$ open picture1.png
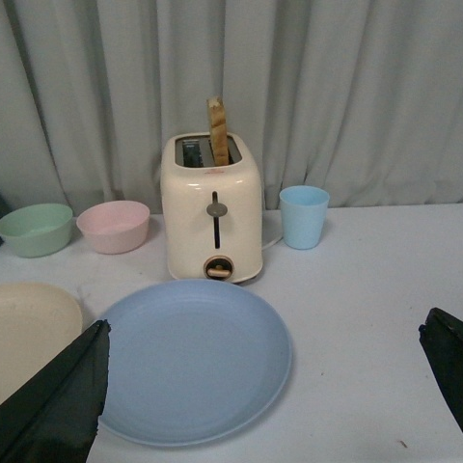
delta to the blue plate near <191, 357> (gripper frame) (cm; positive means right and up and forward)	(-4, -26, 23)
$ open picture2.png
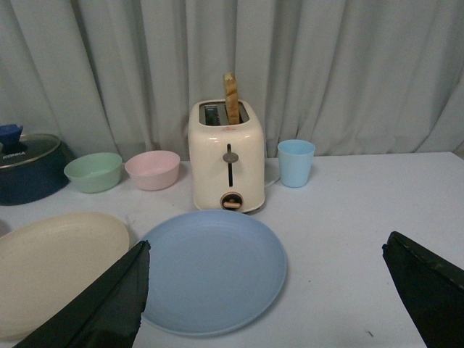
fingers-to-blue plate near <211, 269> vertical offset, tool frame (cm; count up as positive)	-26
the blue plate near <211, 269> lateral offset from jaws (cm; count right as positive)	-4
